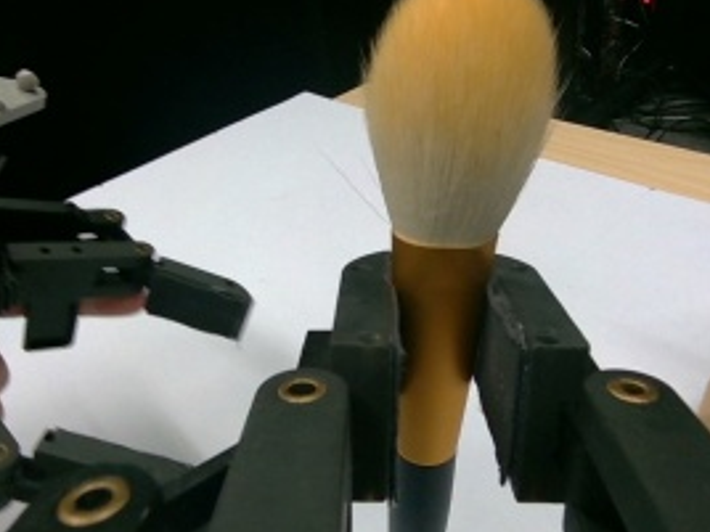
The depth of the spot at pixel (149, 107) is 123cm.
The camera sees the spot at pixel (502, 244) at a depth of 36cm.
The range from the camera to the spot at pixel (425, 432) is 11cm.
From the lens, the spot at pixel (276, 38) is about 140cm away.
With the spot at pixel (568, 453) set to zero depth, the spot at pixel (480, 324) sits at 2cm.
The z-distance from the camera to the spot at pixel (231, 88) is 136cm.
